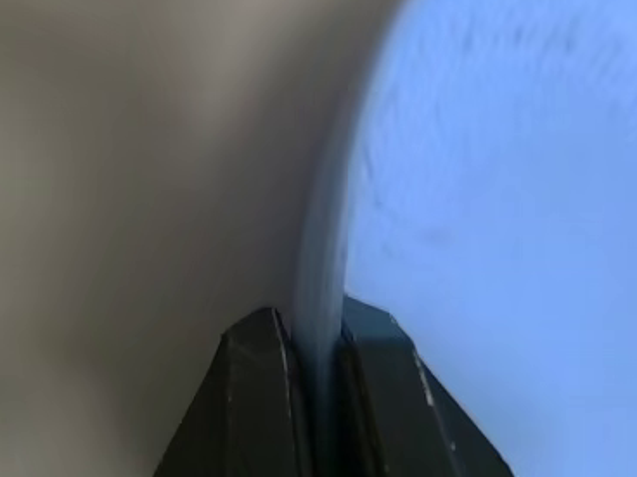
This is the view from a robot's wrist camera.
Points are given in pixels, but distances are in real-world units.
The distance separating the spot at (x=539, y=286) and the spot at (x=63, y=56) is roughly 4 inches.
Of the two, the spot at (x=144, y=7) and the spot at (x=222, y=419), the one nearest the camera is the spot at (x=222, y=419).
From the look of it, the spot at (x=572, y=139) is 6 inches from the camera.
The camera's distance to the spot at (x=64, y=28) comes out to 4 inches.
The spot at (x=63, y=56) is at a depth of 4 inches.
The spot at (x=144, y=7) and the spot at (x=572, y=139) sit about 4 inches from each other.
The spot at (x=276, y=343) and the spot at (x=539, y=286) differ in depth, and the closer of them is the spot at (x=276, y=343).
